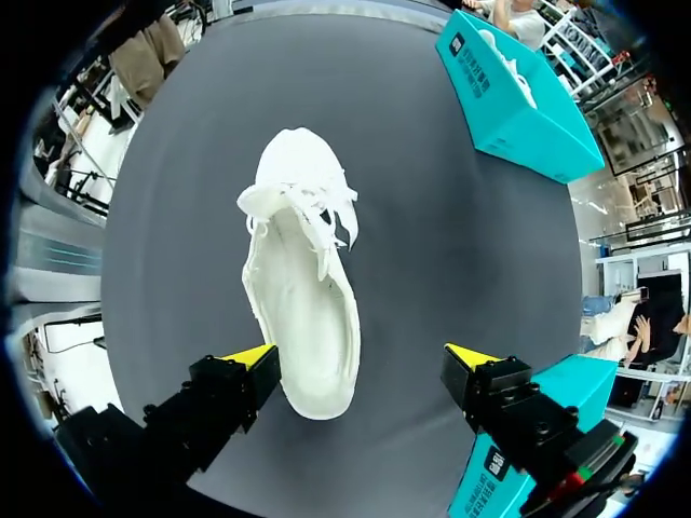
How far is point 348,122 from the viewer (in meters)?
0.277

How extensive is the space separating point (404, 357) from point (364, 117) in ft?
1.101

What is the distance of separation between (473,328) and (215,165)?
42.0cm

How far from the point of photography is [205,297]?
0.226 metres

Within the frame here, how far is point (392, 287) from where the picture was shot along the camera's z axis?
0.265m

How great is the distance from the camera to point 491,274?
29.0 centimetres

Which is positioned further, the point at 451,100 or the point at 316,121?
the point at 451,100

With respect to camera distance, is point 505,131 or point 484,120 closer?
point 505,131

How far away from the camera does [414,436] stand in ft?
0.821

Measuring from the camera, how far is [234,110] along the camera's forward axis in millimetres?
252

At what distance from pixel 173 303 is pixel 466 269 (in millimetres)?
395

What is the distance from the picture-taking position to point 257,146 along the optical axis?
0.832ft

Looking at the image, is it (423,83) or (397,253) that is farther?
(423,83)

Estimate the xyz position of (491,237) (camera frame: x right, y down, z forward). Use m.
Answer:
(0.192, -0.041, 0.296)

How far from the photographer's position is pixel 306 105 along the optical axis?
271 millimetres

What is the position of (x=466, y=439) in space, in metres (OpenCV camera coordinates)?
(0.173, 0.288, 0.263)

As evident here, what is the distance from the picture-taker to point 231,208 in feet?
0.793

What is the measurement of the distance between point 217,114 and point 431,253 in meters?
0.391

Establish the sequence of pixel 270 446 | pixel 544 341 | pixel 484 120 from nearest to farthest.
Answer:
1. pixel 270 446
2. pixel 484 120
3. pixel 544 341

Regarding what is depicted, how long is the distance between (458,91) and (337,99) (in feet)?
0.801

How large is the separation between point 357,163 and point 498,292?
0.269m

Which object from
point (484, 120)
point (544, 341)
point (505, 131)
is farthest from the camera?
point (544, 341)

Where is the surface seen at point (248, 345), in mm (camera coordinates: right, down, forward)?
(-133, 94, 230)
